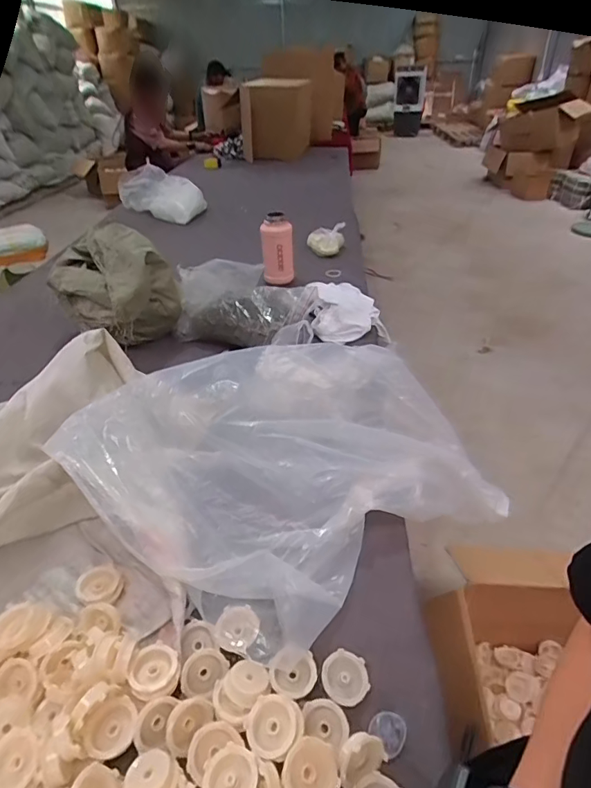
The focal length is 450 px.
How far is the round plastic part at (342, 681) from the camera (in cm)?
52.6
